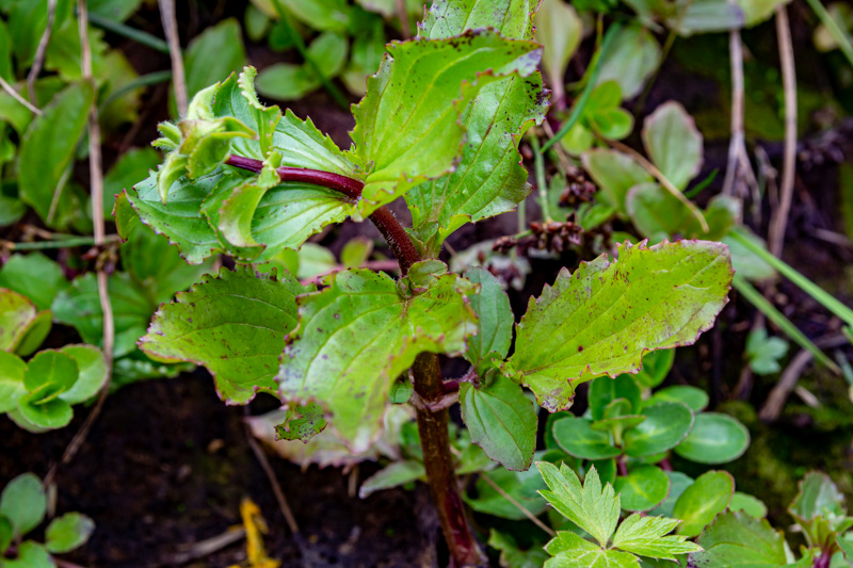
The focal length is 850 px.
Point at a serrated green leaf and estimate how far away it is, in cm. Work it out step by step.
Pixel: (617, 315)
Edge pixels: (507, 373), (726, 258)
Apparent span = √((726 - 507)² + (373 - 258)²) = 247 px
Actual span ≈ 4.6 cm
Depth = focal length · actual span / apparent span = 850 · 4.6 / 247 = 15.8 cm
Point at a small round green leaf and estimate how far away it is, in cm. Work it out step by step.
Pixel: (714, 439)
Edge pixels: (675, 449), (749, 432)
Apparent span = √((749 - 675)² + (449 - 432)²) = 76 px
Actual span ≈ 1.8 cm
Depth = focal length · actual span / apparent span = 850 · 1.8 / 76 = 20.1 cm
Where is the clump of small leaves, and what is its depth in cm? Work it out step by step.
Pixel: (602, 525)
Edge pixels: (541, 491), (696, 551)
Apparent span = √((696 - 541)² + (551 - 491)²) = 166 px
Actual span ≈ 3.2 cm
Depth = focal length · actual span / apparent span = 850 · 3.2 / 166 = 16.4 cm
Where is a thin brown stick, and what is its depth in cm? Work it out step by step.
Pixel: (272, 480)
Edge pixels: (244, 407), (296, 533)
Apparent span = √((296 - 244)² + (533 - 407)²) = 136 px
Actual span ≈ 3.8 cm
Depth = focal length · actual span / apparent span = 850 · 3.8 / 136 = 23.8 cm
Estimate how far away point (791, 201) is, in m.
0.266
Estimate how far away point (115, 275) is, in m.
0.237
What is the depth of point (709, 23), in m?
0.266
